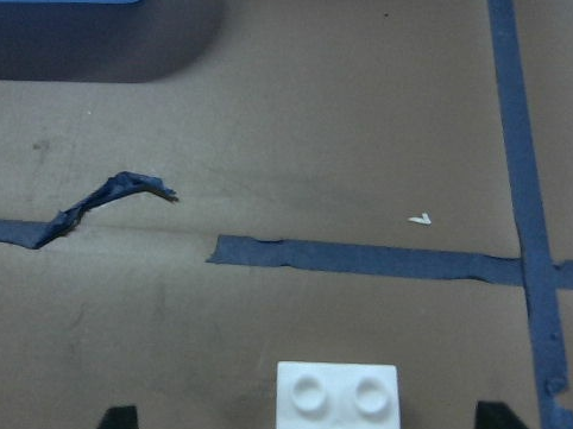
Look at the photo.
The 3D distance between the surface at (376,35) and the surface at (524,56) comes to 5.8 cm.
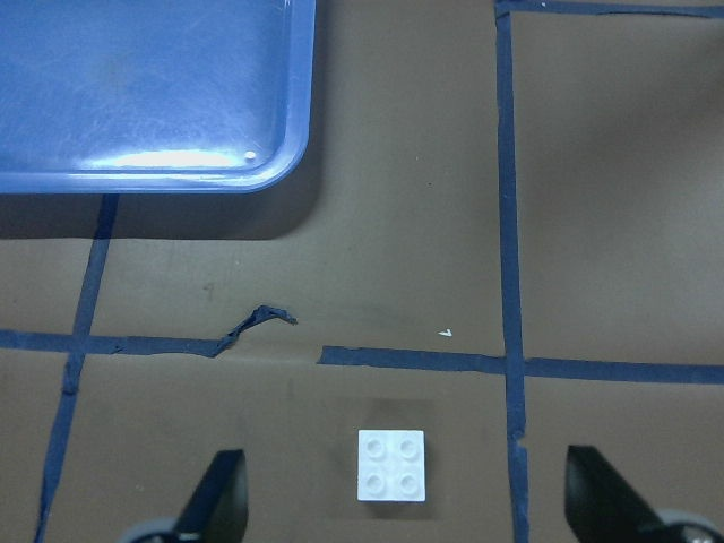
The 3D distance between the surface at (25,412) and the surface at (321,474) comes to 16.2 cm.
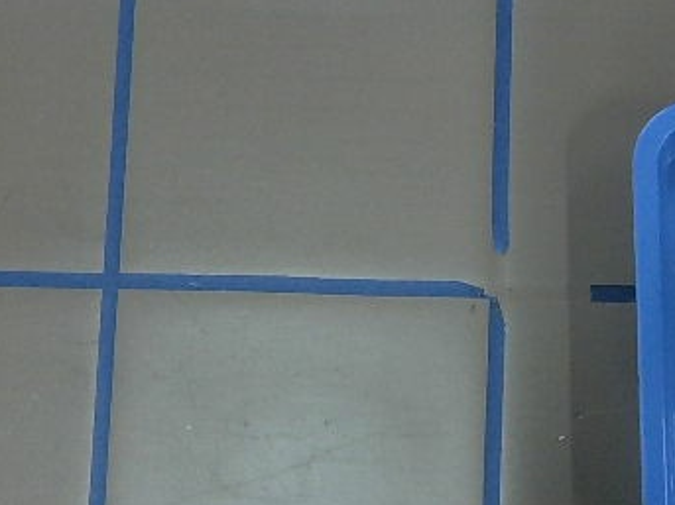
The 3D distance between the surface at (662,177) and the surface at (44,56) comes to 39.9 cm.
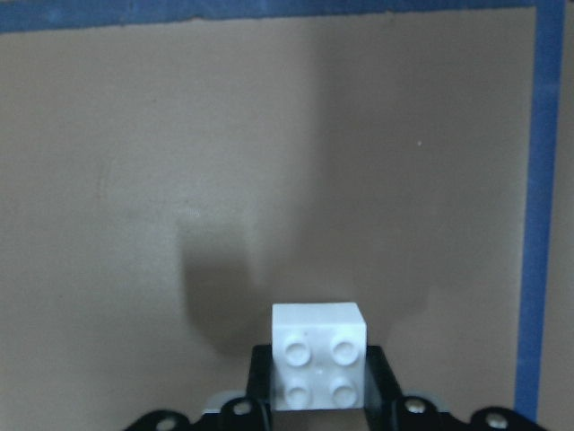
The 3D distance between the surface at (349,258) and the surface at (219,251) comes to 5.2 cm.
